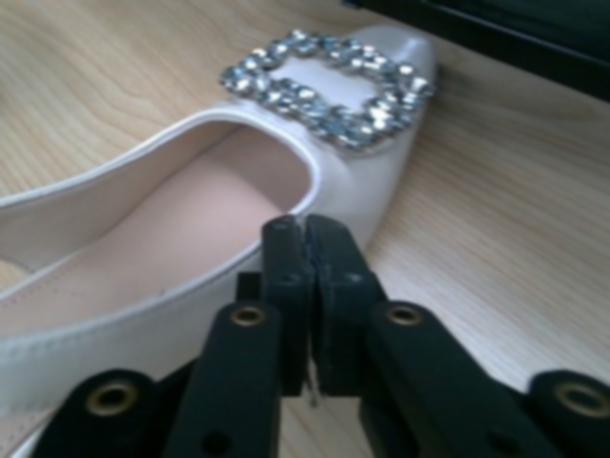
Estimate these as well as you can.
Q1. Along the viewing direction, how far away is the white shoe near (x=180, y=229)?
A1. 14.8 cm

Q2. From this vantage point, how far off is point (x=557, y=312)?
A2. 12.2 cm

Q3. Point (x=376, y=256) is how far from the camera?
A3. 13.8 cm

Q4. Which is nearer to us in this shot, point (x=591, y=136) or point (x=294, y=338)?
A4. point (x=294, y=338)

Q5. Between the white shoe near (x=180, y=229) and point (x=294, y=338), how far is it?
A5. 8.5 cm

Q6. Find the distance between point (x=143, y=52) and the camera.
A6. 20.9 cm

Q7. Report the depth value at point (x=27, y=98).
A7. 21.3 cm

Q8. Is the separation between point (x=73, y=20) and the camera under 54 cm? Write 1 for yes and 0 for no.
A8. 1

